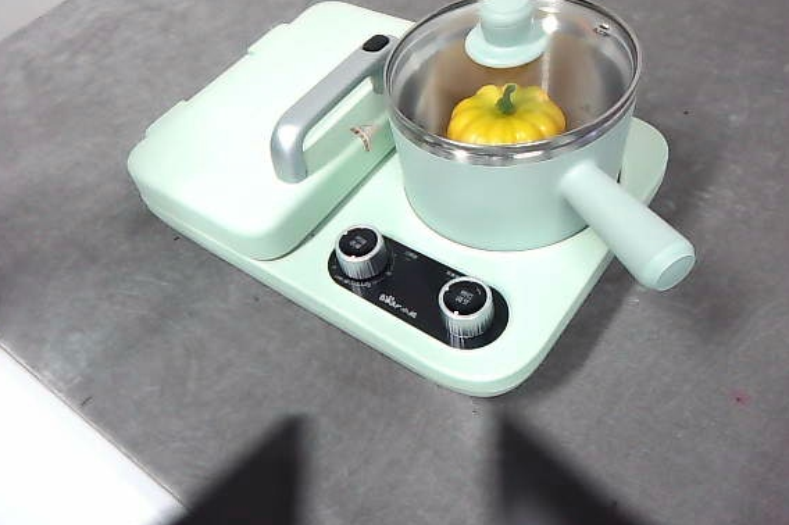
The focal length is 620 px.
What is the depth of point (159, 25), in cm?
76.6
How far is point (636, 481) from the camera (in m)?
0.372
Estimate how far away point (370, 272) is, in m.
0.413
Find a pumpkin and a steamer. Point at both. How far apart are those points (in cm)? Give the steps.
Pumpkin: at (507, 117), depth: about 41.9 cm
Steamer: at (502, 195), depth: about 37.5 cm
Difference in the image plane: about 5.9 cm
Depth difference = 41.9 - 37.5 = 4.4 cm
Distance = sqrt(difference in the image plane^2 + depth difference^2) = sqrt(5.9^2 + 4.4^2) = 7.4 cm
